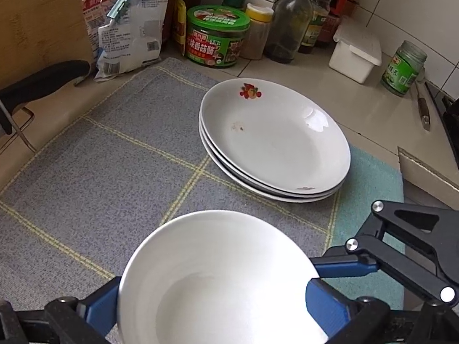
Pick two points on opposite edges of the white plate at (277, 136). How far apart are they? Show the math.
Physical span ≈ 18.0 cm
Edges: (204, 95), (345, 174)
Span in pixels = √((345 − 204)² + (174 − 95)²) = 162 px
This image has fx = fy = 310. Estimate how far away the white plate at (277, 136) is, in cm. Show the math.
Distance = focal length × physical span / span in pixels = 310 × 18.0 / 162 = 34.4 cm
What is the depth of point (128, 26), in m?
0.364
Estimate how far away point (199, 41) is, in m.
0.440
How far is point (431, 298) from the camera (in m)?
0.120
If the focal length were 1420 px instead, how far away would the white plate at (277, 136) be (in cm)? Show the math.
Distance = focal length × physical span / span in pixels = 1420 × 18.0 / 162 = 157.8 cm
